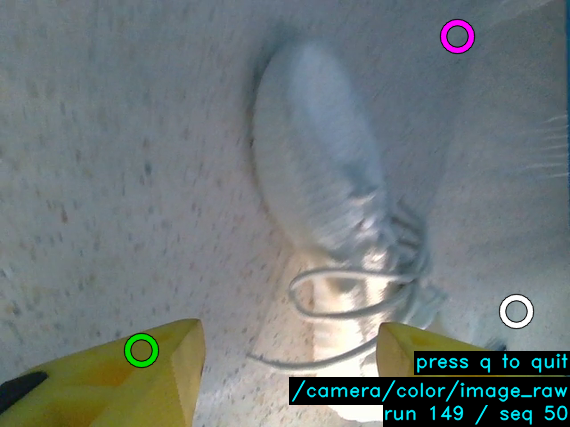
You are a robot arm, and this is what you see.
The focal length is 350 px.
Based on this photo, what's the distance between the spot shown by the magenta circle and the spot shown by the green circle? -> 40.9 centimetres
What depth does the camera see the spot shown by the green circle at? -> 7.2 centimetres
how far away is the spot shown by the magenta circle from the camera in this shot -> 35.4 centimetres
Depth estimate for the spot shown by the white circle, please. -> 44.6 centimetres
